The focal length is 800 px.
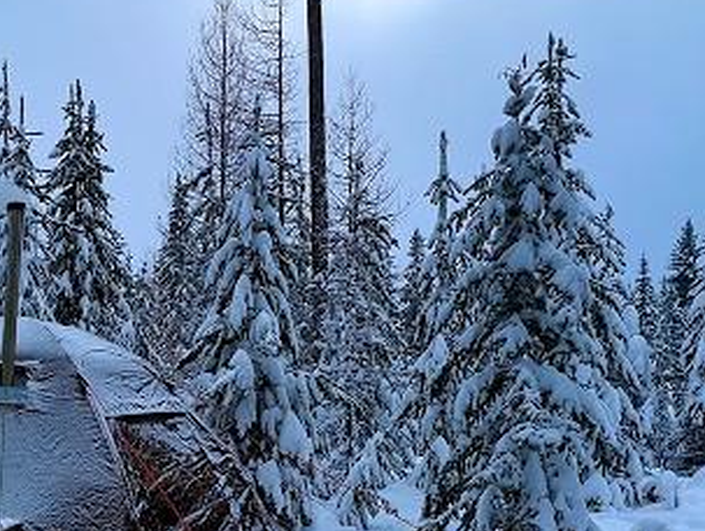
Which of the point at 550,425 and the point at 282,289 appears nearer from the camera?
the point at 550,425

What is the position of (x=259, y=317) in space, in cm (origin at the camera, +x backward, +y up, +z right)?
(-1026, -68, -122)

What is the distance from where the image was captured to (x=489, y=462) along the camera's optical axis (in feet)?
25.6

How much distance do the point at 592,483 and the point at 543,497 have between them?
0.61m

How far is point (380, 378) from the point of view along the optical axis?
18.6m

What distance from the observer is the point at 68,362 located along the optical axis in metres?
6.47

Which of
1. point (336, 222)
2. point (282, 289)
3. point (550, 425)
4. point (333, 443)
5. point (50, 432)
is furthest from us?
point (336, 222)

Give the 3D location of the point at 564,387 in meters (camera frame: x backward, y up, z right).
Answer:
(-7.89, -1.18, 1.99)

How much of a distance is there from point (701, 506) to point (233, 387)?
28.2ft

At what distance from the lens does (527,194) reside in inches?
321

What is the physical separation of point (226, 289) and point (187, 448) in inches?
168

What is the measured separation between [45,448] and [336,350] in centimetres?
1175

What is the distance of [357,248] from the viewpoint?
65.1 feet

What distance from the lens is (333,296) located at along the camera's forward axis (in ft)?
58.8

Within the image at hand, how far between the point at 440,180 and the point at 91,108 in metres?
8.07

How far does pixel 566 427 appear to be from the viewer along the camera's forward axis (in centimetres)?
770

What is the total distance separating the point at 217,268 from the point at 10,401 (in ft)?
16.8

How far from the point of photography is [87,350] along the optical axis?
6.88 metres

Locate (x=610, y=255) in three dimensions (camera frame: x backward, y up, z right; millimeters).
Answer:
(-8223, 76, 2462)

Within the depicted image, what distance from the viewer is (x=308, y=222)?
15.7 m

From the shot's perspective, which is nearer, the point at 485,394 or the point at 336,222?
the point at 485,394

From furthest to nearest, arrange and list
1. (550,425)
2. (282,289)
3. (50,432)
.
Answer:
(282,289) > (550,425) > (50,432)

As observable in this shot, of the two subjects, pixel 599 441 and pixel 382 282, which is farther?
pixel 382 282
